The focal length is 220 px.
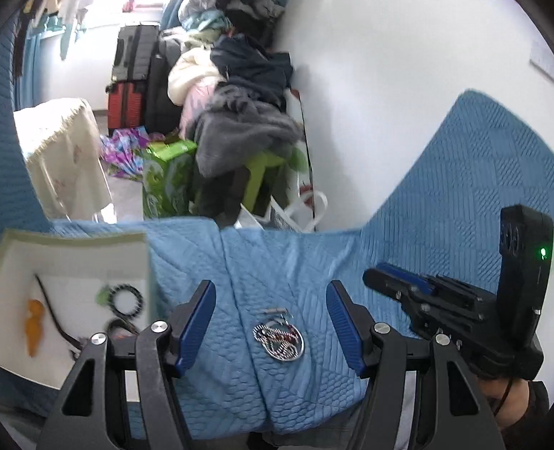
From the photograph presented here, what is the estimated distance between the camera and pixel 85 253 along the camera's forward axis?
19.1cm

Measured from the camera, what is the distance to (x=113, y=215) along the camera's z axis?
0.791 meters

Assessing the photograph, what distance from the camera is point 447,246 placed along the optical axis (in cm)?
35.6

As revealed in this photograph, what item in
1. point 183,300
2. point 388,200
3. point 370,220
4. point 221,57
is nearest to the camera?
point 183,300

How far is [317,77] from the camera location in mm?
788

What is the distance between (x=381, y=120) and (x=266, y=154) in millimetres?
373

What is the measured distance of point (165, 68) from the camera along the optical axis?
3.070 feet

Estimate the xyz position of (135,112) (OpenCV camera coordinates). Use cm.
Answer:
(-91.1, -74.1, 108.8)

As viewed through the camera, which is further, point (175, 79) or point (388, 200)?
point (175, 79)

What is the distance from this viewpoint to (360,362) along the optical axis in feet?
0.214

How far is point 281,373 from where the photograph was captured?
250mm

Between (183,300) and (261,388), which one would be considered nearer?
(261,388)

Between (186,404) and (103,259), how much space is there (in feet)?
0.666

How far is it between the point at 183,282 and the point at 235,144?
0.445 metres

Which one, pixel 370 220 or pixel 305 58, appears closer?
pixel 370 220

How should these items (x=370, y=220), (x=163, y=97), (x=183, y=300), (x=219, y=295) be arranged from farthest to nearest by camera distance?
(x=163, y=97)
(x=370, y=220)
(x=219, y=295)
(x=183, y=300)

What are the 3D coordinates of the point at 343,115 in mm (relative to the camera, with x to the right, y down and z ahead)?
(241, -391, 695)

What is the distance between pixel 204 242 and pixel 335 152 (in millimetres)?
589

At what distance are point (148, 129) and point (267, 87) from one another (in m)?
0.917

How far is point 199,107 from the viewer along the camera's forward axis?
0.813 meters

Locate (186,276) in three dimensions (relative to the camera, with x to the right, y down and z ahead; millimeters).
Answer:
(-134, 76, 303)

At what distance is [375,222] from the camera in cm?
51.2

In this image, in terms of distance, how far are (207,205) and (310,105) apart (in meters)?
0.618
